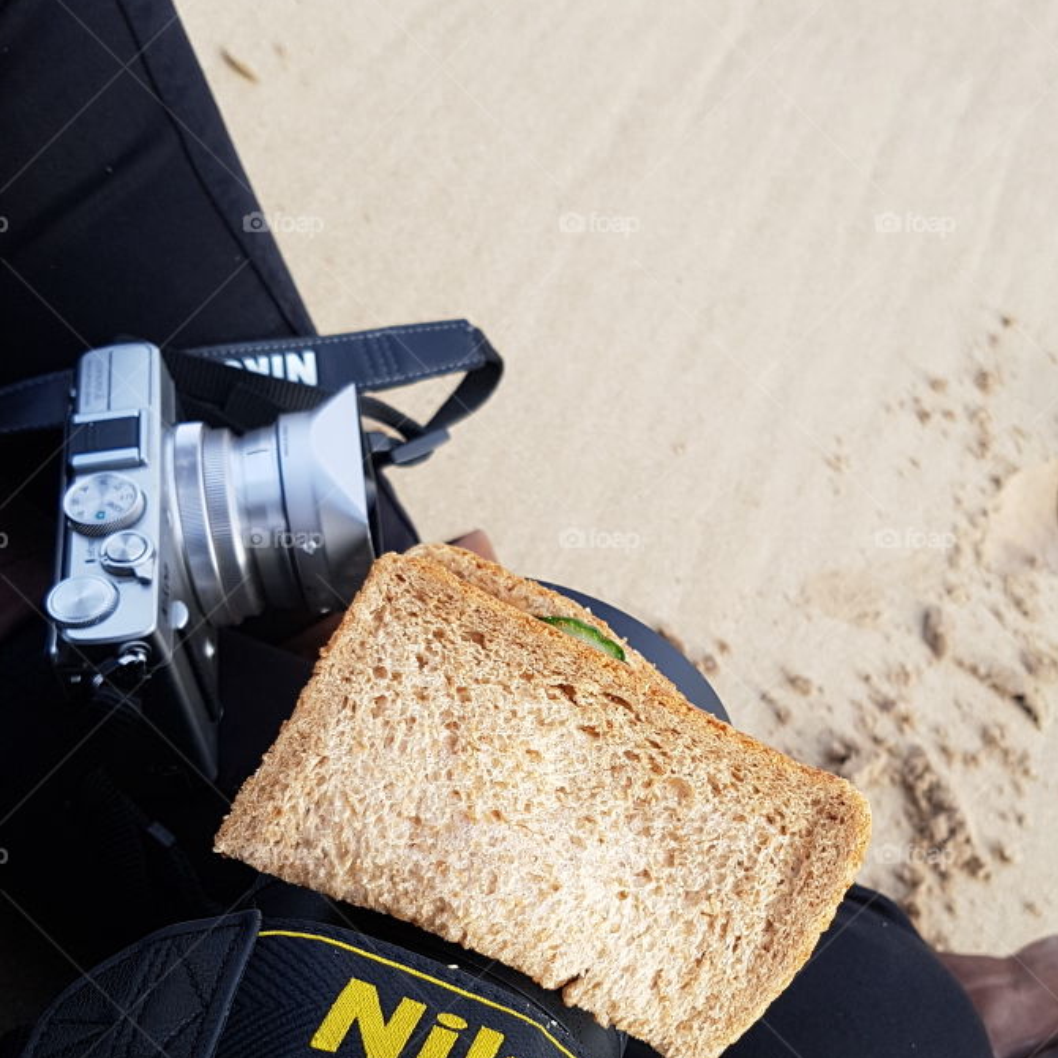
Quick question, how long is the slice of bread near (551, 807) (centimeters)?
That's around 11.1 cm.
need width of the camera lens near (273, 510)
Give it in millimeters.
Something like 60 mm.
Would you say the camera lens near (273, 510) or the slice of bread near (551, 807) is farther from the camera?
The camera lens.
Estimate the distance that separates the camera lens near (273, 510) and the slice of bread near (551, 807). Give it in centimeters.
My estimate is 11.3 cm.
